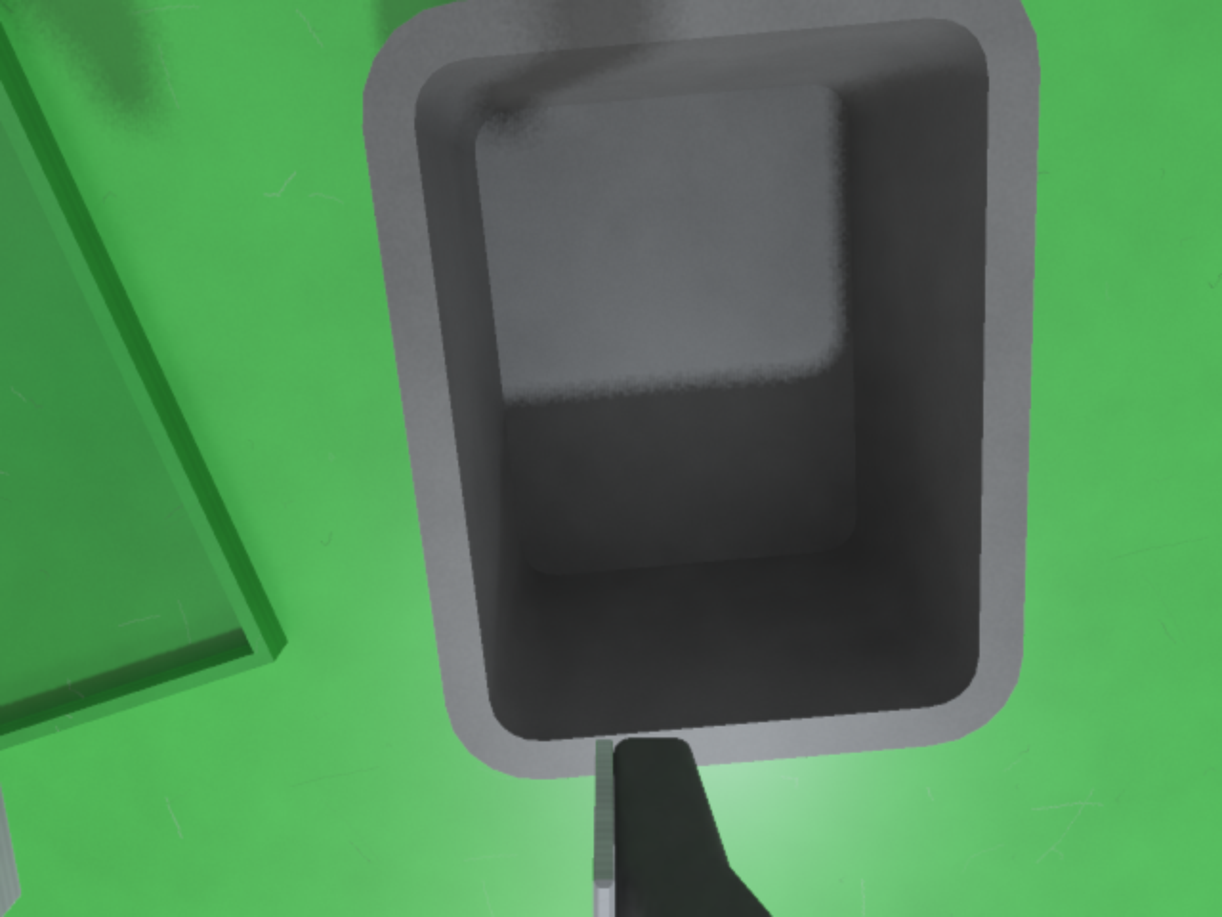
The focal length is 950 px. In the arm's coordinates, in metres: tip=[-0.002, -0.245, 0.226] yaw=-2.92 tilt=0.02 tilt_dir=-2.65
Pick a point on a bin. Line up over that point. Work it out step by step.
Bin: at (713, 365)
Spot straight below the gripper: (466, 467)
Error right in the picture ≈ 0.063 m
Error up in the picture ≈ 0.027 m
Picture right, in the arm's axes = (cos(yaw), sin(yaw)) = (cos(-2.92), sin(-2.92)) = (-0.976, -0.220)
Picture up, in the arm's axes = (-sin(yaw), cos(yaw)) = (0.220, -0.976)
Move = error right · picture right + error up · picture up = 0.063 · (-0.976, -0.220) + 0.027 · (0.220, -0.976) = (-0.056, -0.040) m
Target = tip + move = (-0.002, -0.245) + (-0.056, -0.040) = (-0.058, -0.285) m
Distance to move = √((-0.056)² + (-0.040)²) = 0.069 m
Lined up before moving (within 0.02 m)? 0.069 ≥ 0.02, so no
